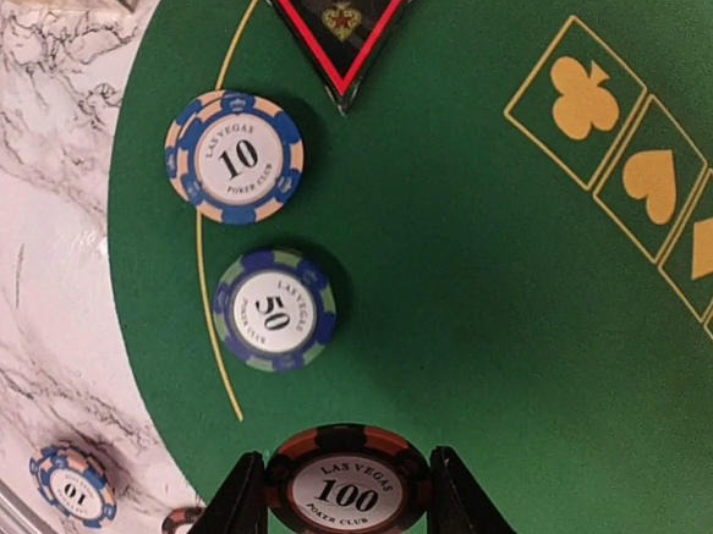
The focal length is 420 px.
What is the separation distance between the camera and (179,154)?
0.120 meters

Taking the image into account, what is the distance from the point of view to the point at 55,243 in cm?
13.8

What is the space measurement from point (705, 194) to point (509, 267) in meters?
0.104

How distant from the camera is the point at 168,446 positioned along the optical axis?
148 mm

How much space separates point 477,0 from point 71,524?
30.4 centimetres

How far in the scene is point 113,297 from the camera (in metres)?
0.141

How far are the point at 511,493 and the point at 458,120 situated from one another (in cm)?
15.1

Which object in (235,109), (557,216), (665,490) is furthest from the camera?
(665,490)

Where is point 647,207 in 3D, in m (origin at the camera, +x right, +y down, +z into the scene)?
(0.116, -0.023, 0.139)

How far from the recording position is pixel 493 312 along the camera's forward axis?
14.3 centimetres

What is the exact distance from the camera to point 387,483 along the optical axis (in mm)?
82

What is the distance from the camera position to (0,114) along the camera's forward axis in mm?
129

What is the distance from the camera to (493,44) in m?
0.130

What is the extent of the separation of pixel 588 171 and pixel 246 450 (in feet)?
0.545

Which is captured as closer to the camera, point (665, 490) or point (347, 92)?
point (347, 92)

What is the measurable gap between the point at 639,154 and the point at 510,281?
0.247 feet

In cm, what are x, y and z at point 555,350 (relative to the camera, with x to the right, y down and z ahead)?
(7.6, 3.2, 14.6)

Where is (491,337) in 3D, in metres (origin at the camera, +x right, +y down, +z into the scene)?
(0.048, 0.025, 0.145)

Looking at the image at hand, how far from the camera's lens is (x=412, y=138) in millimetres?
134

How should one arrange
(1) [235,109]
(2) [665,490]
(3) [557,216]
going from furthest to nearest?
(2) [665,490], (3) [557,216], (1) [235,109]

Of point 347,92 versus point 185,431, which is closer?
point 347,92

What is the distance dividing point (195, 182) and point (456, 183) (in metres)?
0.084

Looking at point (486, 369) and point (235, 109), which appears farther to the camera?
point (486, 369)
